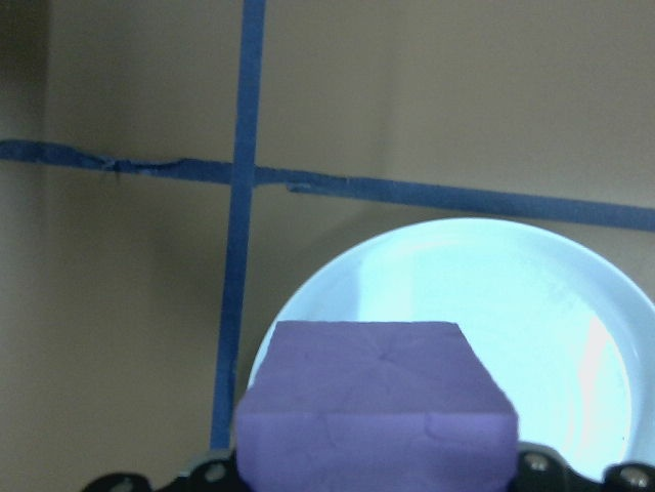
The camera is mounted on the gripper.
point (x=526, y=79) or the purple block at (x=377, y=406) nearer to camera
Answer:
The purple block at (x=377, y=406)
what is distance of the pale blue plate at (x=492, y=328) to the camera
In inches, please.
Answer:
Approximately 9 inches
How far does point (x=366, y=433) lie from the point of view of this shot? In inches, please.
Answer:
Approximately 4 inches
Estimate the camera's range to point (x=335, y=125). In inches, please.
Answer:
Approximately 9 inches
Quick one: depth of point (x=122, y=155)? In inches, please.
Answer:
Approximately 9 inches
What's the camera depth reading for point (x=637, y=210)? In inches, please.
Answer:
Approximately 9 inches
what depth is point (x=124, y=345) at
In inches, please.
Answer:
Approximately 9 inches
